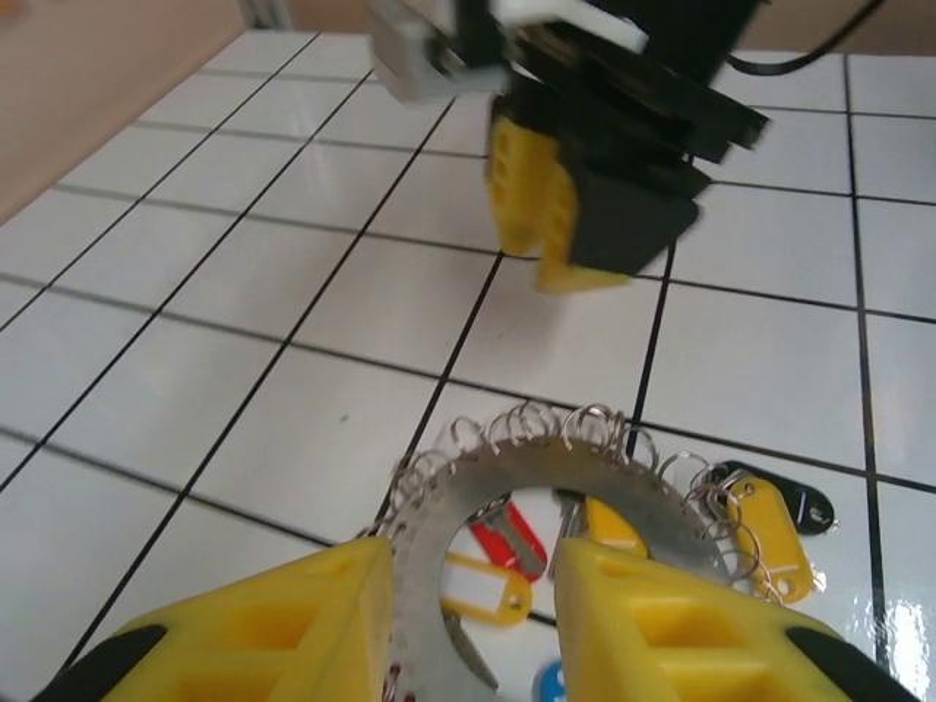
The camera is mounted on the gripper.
Considering only the image, should the blue tag at (550,672) be slid left or right to align with the gripper?
left
Should the blue tag at (550,672) go down or up in the frame in order to reach the red-tagged key?
up
which way do i move the gripper sideways to line up with the red-tagged key?
right
Should the gripper move up or down in the image if it needs to get away from the yellow tag at (489,593)?
up
